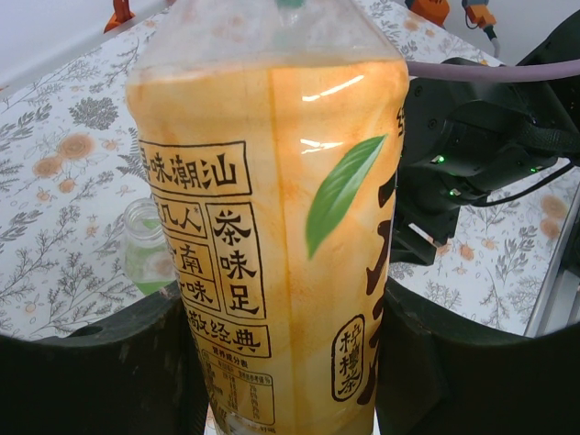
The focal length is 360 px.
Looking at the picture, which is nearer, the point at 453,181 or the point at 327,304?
the point at 327,304

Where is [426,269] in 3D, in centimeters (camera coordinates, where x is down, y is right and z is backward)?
(6.4, 16.8, -44.4)

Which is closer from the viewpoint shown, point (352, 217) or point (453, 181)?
point (352, 217)

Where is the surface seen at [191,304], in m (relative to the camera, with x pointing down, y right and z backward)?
(0.022, -0.025, -0.092)

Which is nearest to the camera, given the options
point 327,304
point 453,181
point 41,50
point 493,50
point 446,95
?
point 327,304

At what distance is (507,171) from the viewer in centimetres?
25.3

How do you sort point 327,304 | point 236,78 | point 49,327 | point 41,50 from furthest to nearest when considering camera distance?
point 41,50 > point 49,327 > point 327,304 > point 236,78

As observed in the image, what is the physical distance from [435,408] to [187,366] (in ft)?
0.213

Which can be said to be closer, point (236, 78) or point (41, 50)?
point (236, 78)

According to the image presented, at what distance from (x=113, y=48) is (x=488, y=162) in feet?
1.798

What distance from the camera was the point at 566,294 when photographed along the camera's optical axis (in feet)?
1.505

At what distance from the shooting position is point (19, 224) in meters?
0.397

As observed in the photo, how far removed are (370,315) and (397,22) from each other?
2.367 ft

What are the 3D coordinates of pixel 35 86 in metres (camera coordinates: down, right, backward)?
(-0.180, -0.350, -0.486)

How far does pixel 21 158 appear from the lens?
0.434 meters

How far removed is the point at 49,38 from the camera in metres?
0.518

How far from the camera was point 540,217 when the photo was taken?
506 millimetres

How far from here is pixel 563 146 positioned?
22.0cm

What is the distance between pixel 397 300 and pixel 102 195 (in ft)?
1.374

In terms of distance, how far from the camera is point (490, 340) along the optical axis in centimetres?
7.0

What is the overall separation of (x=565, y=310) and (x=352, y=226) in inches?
19.99

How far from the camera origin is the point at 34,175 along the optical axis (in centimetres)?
42.6
